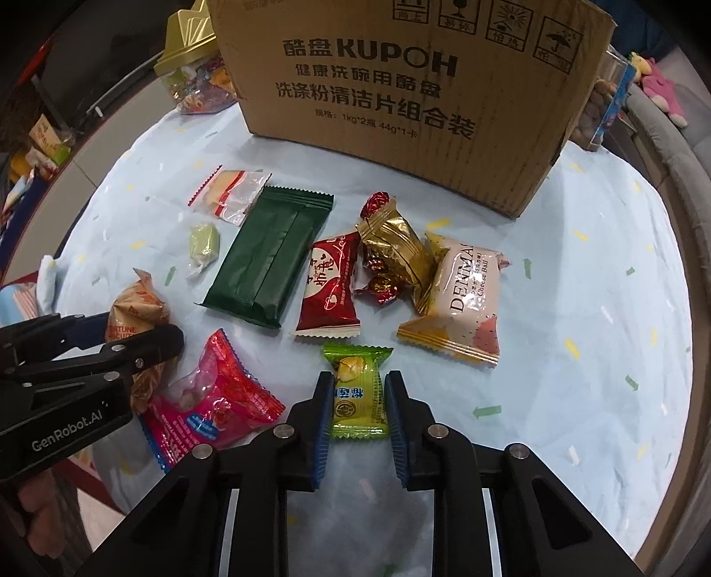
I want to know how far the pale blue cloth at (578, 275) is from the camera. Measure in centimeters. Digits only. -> 13.9
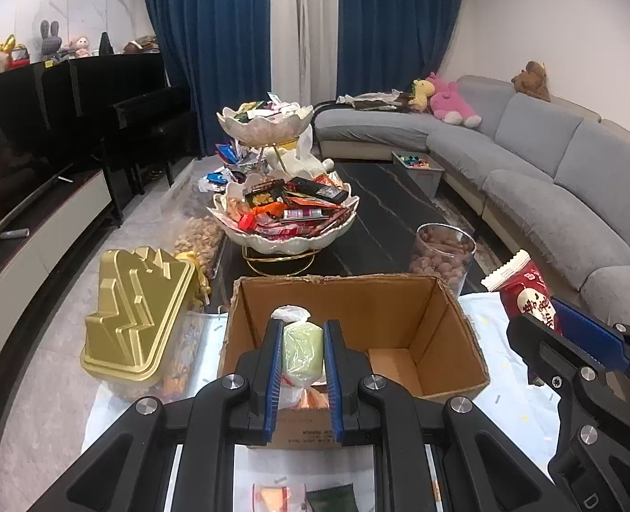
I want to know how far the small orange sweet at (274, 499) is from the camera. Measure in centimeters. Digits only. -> 22.2
